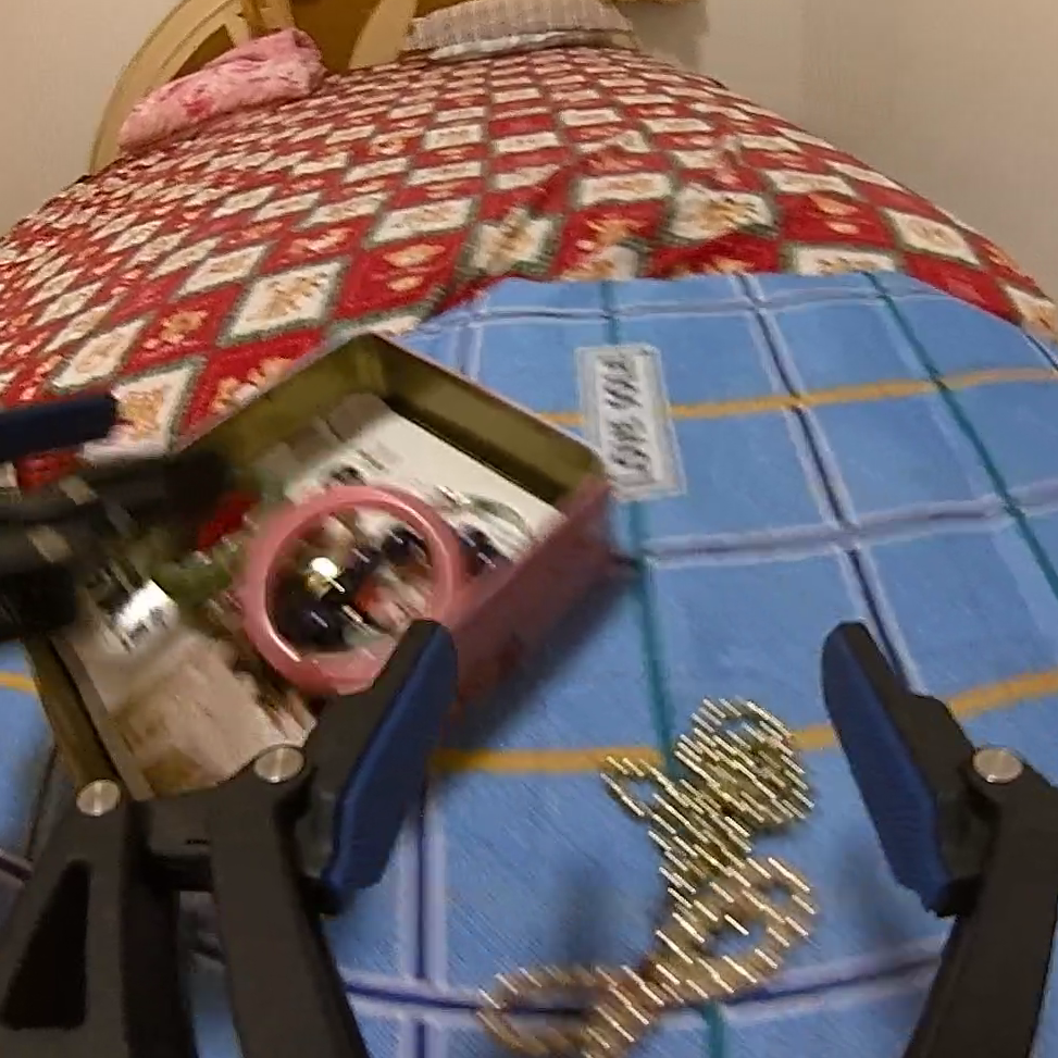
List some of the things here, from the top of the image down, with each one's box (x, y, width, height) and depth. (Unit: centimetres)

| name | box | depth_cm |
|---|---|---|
| pink pillow | [120, 29, 206, 123] | 142.8 |
| pink bangle | [239, 485, 224, 211] | 18.2 |

